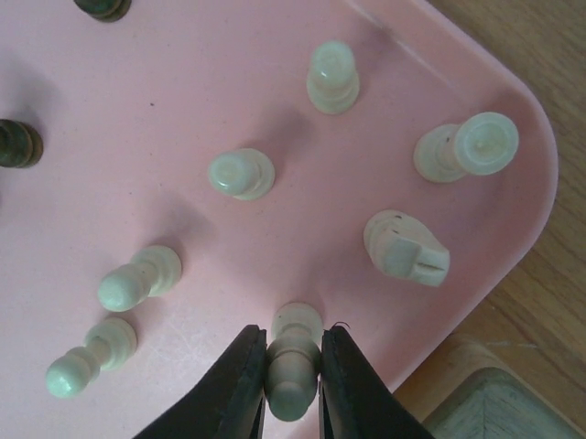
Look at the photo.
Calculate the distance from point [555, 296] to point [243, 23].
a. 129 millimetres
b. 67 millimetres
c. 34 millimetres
a
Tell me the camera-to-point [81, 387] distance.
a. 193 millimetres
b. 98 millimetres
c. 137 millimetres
b
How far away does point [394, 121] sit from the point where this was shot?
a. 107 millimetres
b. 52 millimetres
a
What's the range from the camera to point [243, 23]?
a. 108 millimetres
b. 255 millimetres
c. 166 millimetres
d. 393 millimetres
a
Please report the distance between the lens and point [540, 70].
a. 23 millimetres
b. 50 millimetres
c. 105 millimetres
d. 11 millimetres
c
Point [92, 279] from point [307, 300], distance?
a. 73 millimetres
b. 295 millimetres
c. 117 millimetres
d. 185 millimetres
a
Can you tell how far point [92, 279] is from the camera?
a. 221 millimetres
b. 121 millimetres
b
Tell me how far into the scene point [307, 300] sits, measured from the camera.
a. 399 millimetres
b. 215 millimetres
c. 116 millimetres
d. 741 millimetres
c
